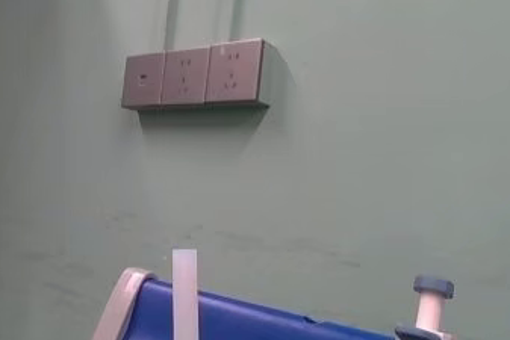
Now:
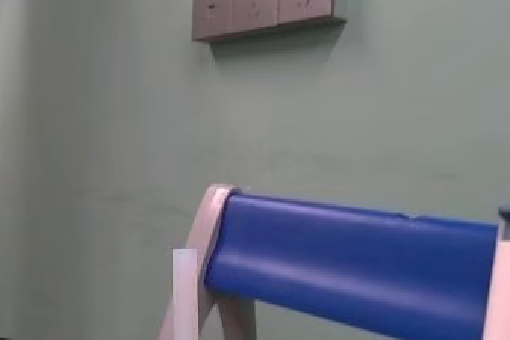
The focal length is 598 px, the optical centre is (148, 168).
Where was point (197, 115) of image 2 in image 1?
[120, 180]
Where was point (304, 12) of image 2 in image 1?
[231, 94]
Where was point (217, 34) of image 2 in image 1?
[146, 103]
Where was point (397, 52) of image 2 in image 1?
[313, 141]
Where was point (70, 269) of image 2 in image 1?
out of view
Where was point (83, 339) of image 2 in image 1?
out of view
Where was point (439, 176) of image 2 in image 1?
[345, 263]
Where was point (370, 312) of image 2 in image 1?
out of view
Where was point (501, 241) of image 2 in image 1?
out of view
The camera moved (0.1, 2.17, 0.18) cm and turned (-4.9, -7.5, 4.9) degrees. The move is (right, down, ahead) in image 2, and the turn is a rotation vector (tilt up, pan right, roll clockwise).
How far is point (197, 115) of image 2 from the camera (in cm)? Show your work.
Match in image 1: (120, 180)
Lens distortion: small
Corrected for the turn = (120, 180) rotated by (4.9, 7.5, -4.9) degrees = (197, 128)
Disparity in y = 128 - 115 = 13 px
Pixels from centre = 128 - 168 = -40 px
Depth = (focal length · move down - pixels from centre · move ahead) / disparity = (598 · 2.17 - (-40) · 0.18) / 13 = (1297.66 - (-7.2)) / 13 = 1304.86 / 13 = 100.4 cm
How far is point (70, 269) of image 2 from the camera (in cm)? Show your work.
Match in image 1: out of view, so can't triangulate
Estimated depth ≈ 131.4 cm
